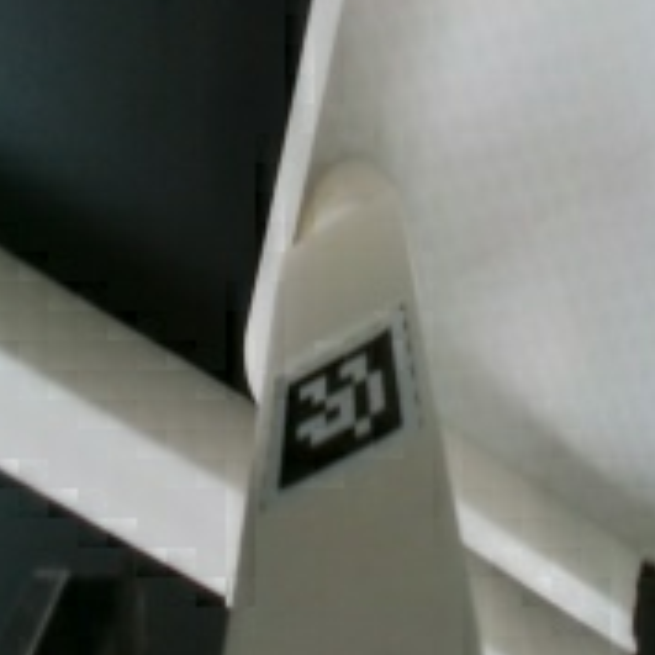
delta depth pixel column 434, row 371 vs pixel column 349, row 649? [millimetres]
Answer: 118
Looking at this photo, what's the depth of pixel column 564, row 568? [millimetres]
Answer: 172
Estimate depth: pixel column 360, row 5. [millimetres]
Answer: 160
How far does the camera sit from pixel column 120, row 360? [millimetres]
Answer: 176
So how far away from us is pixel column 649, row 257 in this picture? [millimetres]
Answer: 173
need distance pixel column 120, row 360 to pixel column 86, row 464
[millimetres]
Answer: 21
